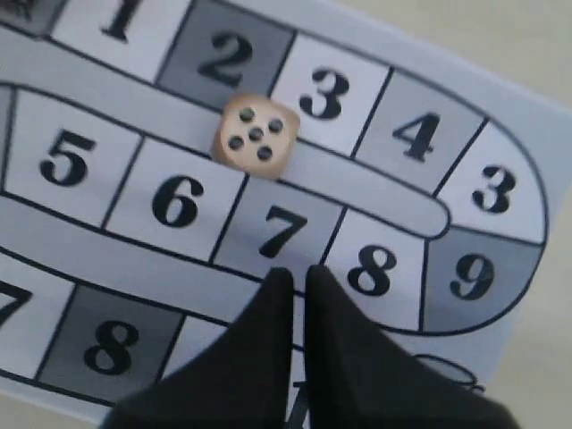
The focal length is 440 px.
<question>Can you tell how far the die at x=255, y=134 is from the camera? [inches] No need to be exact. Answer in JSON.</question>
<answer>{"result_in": 6}</answer>
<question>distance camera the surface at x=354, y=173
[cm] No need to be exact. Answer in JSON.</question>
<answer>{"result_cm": 20}</answer>
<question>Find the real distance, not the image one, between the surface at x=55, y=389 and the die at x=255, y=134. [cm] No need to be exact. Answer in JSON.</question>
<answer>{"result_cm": 13}</answer>
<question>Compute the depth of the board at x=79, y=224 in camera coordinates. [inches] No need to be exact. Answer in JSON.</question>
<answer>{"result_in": 7}</answer>
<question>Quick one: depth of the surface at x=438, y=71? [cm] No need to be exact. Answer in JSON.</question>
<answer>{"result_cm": 20}</answer>
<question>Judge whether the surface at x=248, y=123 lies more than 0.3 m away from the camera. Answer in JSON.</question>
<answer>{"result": false}</answer>
